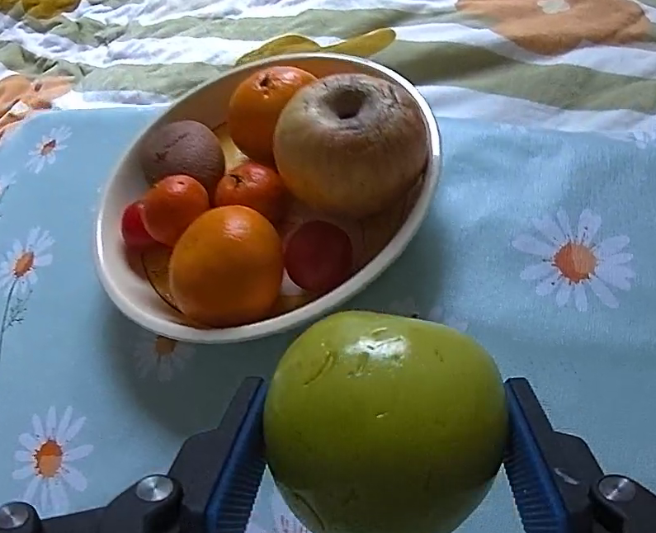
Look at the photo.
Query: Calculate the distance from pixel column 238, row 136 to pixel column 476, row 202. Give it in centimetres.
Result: 13.8
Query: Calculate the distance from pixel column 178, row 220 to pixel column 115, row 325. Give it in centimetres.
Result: 8.1
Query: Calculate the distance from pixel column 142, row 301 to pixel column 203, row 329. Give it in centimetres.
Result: 5.0
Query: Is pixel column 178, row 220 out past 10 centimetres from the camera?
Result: yes
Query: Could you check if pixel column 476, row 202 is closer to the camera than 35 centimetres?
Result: yes
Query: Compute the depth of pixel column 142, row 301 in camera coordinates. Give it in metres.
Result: 0.246
